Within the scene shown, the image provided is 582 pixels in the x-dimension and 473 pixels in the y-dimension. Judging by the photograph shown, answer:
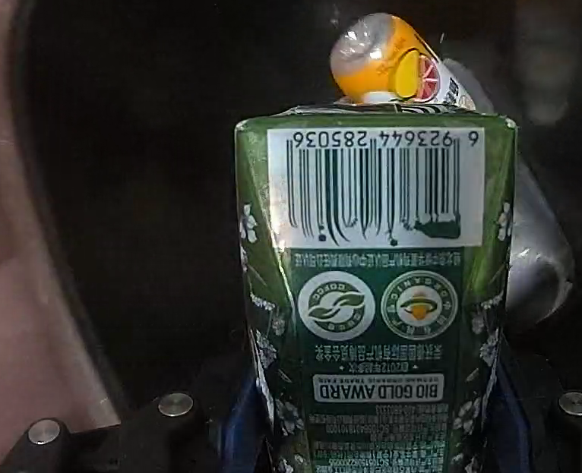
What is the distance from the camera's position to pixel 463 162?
0.069m

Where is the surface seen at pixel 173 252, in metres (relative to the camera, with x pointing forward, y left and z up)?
(0.186, 0.048, -0.007)

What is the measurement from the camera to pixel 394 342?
0.078 m

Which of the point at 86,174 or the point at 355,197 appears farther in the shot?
the point at 86,174

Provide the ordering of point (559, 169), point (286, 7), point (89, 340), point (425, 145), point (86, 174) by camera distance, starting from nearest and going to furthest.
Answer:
point (425, 145), point (89, 340), point (86, 174), point (286, 7), point (559, 169)

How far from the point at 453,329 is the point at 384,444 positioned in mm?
28

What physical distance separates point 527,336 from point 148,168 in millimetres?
238

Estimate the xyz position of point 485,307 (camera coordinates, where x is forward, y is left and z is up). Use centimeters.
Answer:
(7.3, -3.2, -1.2)

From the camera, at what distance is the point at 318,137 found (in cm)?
7.2

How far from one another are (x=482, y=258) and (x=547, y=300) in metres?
0.223

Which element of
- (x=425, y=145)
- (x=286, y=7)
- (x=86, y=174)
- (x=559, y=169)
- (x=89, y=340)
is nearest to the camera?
(x=425, y=145)

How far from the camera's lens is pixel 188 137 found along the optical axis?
224mm

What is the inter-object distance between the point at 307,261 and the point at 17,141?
0.106 meters

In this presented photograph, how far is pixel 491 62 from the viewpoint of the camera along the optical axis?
272 mm

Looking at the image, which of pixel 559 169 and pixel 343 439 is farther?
pixel 559 169

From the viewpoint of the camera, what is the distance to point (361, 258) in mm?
75

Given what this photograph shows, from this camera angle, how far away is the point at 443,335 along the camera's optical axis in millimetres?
75

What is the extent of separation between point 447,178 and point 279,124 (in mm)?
28

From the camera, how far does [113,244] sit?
0.503 feet

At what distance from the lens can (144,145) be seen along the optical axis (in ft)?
0.635

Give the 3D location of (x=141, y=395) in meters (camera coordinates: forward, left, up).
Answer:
(0.129, 0.046, -0.048)

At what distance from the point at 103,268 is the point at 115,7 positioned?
10.2 centimetres

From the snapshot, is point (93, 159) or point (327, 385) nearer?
point (327, 385)
